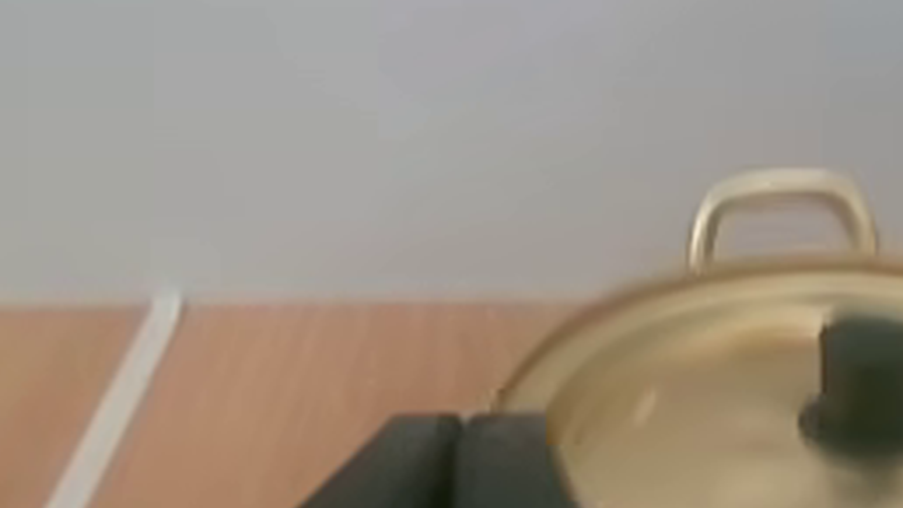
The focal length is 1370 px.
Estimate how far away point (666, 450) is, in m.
0.299
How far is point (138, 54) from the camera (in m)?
0.471
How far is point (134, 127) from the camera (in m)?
0.482
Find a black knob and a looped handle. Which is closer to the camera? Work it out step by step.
Black knob: pixel (869, 355), depth ≈ 28.3 cm
Looped handle: pixel (747, 190), depth ≈ 38.6 cm
Compare the depths: 28.3 < 38.6
Answer: black knob
